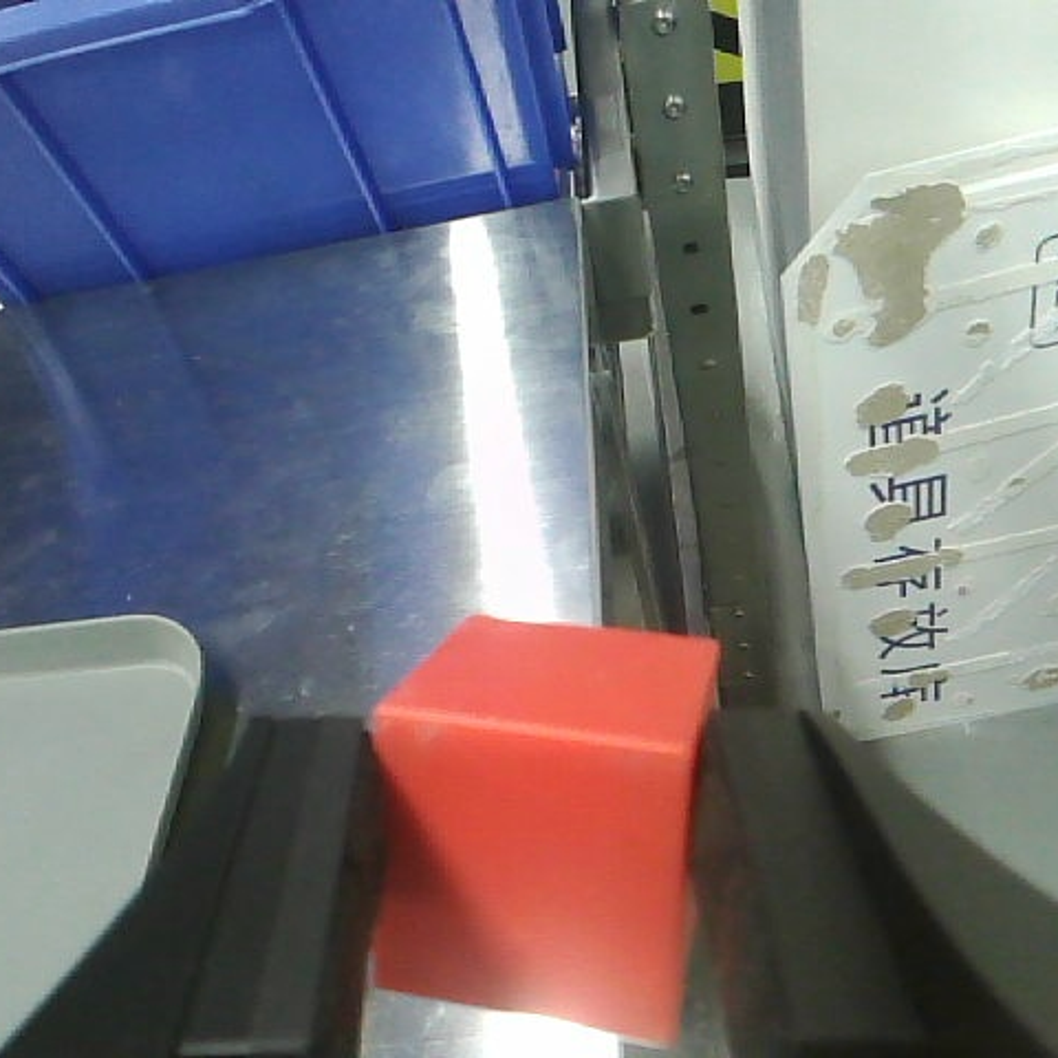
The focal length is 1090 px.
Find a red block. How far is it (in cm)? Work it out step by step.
Location: (541, 882)
Edges: (512, 1010), (551, 624)
Size in the image = √((551 - 512)² + (1010 - 624)²) = 388 px
Physical size ≈ 4.1 cm
Distance from the camera = focal length × physical size / size in the image = 1090 × 4.1 / 388 = 11.5 cm
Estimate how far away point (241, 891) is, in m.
0.085
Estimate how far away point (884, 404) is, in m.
0.813
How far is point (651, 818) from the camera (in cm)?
10.5
